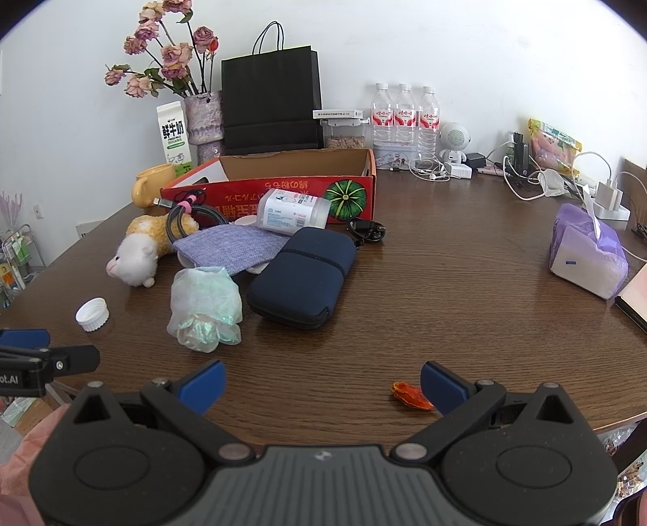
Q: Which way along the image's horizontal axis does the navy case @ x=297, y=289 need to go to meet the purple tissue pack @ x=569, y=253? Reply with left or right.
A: right
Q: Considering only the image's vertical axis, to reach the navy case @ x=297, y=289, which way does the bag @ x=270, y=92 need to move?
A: down
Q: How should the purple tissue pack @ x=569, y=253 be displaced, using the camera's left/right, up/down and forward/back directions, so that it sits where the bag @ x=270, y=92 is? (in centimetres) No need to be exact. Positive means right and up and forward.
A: (-42, 45, 36)
